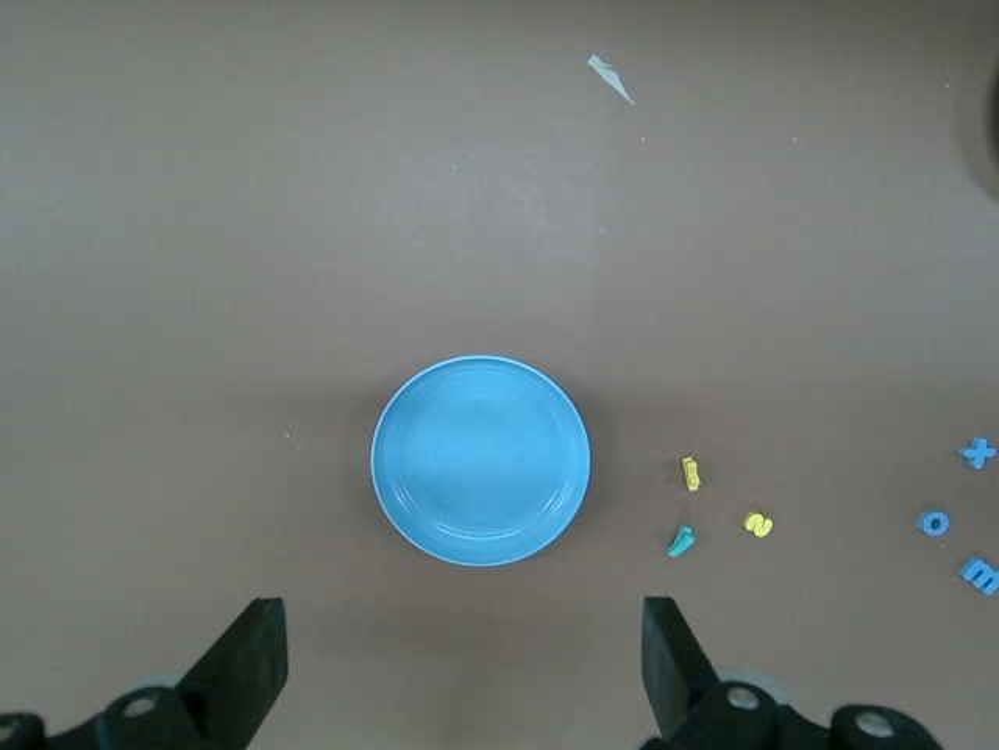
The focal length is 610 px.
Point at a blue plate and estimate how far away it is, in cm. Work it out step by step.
Pixel: (479, 446)
Endpoints: (372, 460), (589, 460)
Span in the image = 589 - 372 = 217 px
Physical span ≈ 19.7 cm
Distance = focal length · physical span / span in the image = 610 · 19.7 / 217 = 55.4 cm
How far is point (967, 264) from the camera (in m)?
0.55
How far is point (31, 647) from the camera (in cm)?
60.0
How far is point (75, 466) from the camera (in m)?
0.57
